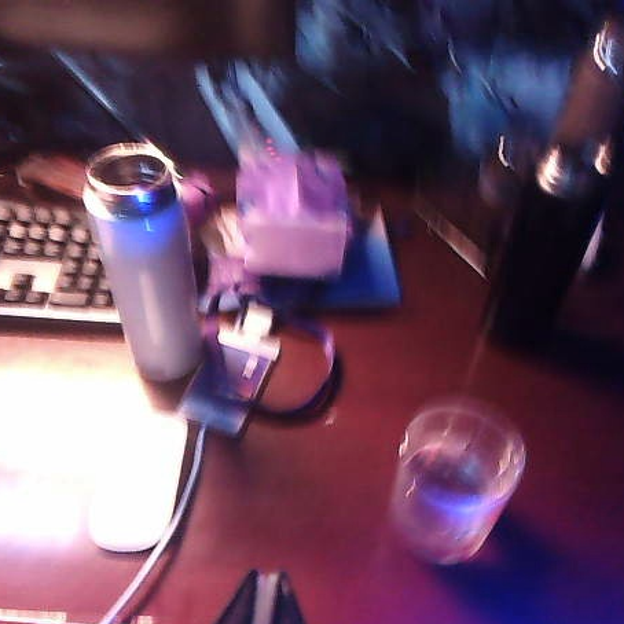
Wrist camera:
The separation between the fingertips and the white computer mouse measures 41 cm.
